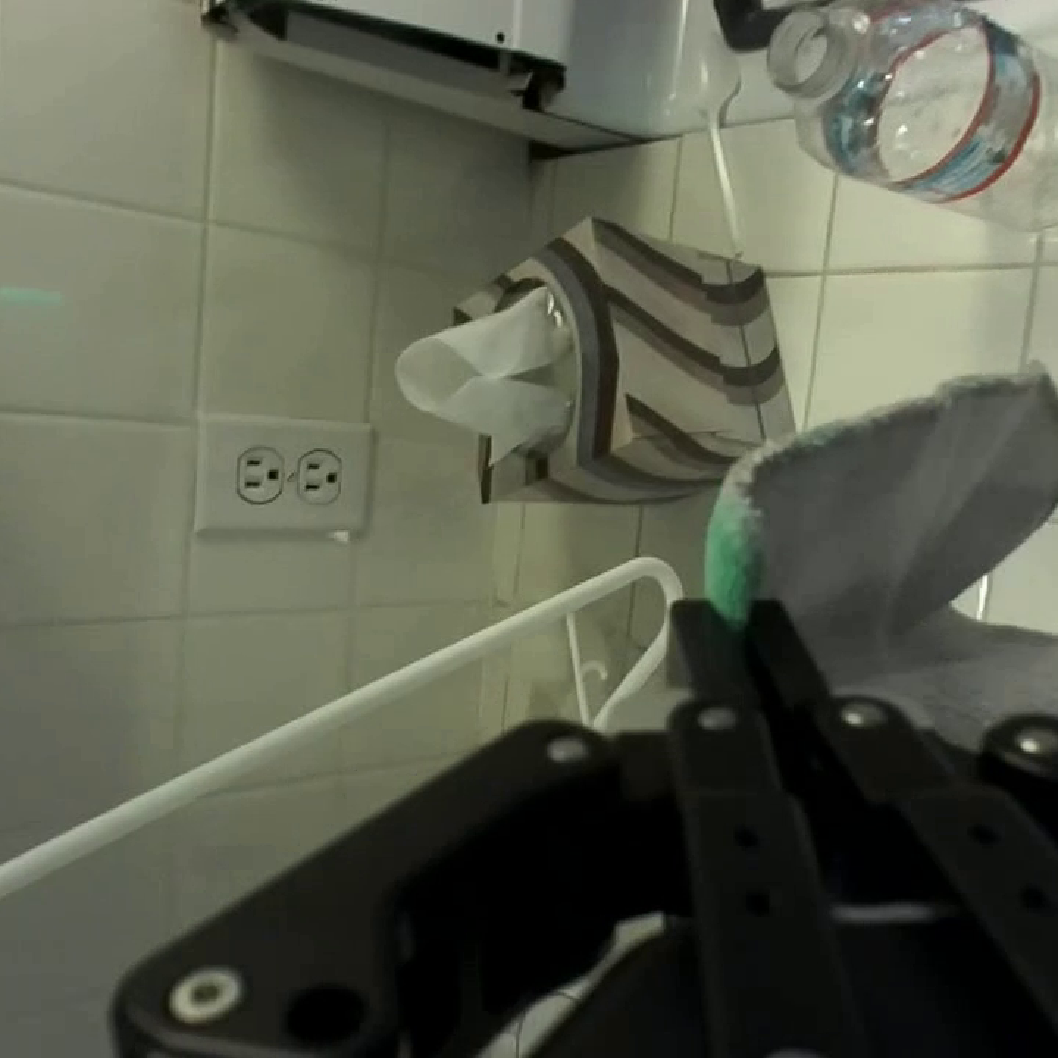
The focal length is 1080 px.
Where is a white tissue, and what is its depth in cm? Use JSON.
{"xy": [459, 365], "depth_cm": 47.7}
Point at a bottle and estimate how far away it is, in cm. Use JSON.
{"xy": [942, 112], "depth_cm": 36.6}
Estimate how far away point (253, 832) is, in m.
0.695
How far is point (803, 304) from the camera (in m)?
0.572
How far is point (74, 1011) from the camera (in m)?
0.641
